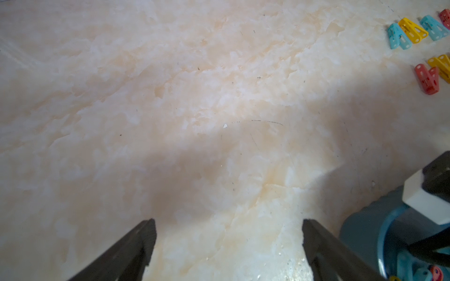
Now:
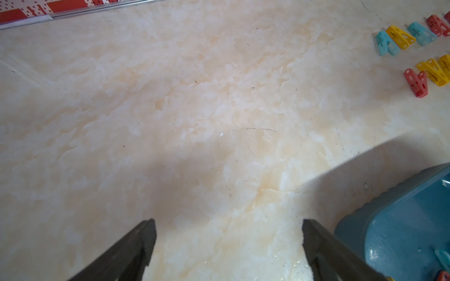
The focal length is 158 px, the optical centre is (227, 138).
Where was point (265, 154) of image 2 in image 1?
[270, 148]
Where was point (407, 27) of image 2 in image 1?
[420, 20]
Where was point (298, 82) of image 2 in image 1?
[306, 74]
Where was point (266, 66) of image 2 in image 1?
[273, 56]
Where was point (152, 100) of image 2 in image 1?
[152, 87]
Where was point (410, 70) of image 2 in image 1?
[421, 66]
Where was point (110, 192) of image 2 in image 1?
[106, 184]
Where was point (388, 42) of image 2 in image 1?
[400, 35]
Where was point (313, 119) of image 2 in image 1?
[321, 113]
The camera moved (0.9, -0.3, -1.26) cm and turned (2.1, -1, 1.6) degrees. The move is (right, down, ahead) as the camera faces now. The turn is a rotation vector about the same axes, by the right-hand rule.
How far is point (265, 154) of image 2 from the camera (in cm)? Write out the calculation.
Match in image 1: (270, 148)
Lens distortion: small
With the camera's turn undone = (270, 148) rotated by (-2.1, 1, -1.6) degrees = (273, 153)
Shift in x = 273 - 265 = 8 px, too small to triangulate
Depth ~ 23.2 cm
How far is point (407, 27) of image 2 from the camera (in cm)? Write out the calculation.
Match in image 1: (420, 20)
Lens distortion: small, but non-square pixels can throw off triangulation
Depth ~ 35.4 cm
